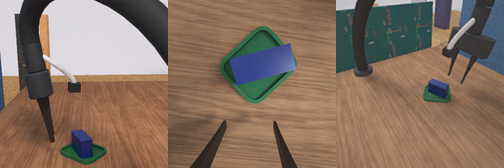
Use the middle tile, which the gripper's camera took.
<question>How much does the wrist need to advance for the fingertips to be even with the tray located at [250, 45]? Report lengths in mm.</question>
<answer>Close to 57 mm.</answer>
